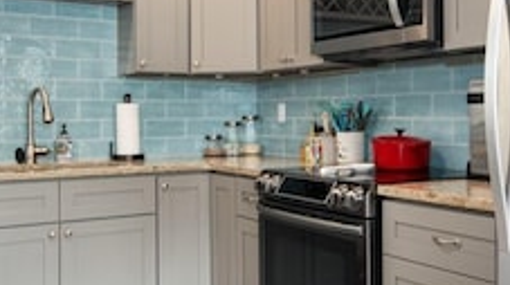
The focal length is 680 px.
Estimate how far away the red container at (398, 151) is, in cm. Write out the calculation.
Edge pixels: (371, 149), (432, 149)
Physical size: about 25.5 cm
Size in the image = 432 - 371 = 61 px
Distance from the camera = focal length * physical size / size in the image = 680 * 25.5 / 61 = 284.3 cm
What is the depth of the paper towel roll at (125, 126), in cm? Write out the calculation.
Edge pixels: (127, 93), (127, 159)
Physical size: about 37.5 cm
Size in the image = 159 - 93 = 66 px
Distance from the camera = focal length * physical size / size in the image = 680 * 37.5 / 66 = 386.4 cm
